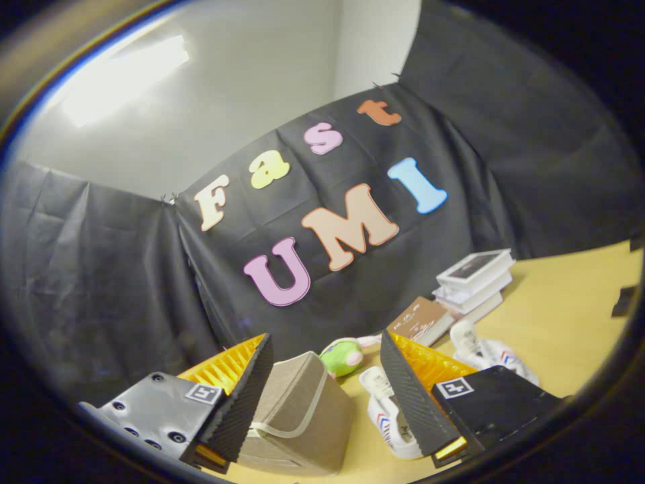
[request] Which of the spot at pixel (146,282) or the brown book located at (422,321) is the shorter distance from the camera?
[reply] brown book located at (422,321)
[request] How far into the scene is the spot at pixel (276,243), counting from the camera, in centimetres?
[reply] 107.1
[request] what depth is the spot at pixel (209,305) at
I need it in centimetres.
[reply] 104.2
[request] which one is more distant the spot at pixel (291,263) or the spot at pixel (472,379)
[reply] spot at pixel (291,263)
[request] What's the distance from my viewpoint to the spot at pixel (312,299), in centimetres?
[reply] 99.5
